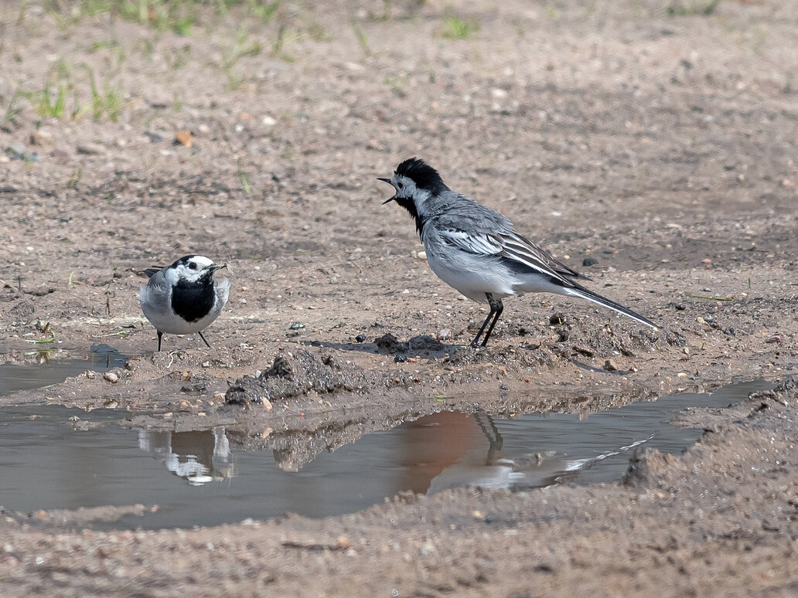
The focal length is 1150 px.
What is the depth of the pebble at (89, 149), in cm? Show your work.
Endpoints: (76, 148), (106, 148)
Real span ≈ 27.8 cm
Span in the image = 106 - 76 = 30 px
Depth = focal length · real span / span in the image = 1150 · 27.8 / 30 = 1065.7 cm
